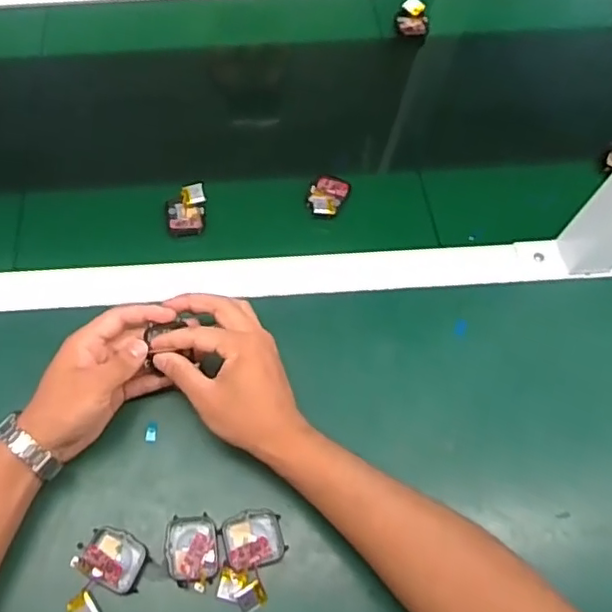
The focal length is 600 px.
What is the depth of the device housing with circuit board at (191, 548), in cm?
45.5
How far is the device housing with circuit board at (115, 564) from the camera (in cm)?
45.3
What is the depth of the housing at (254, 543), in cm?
45.7
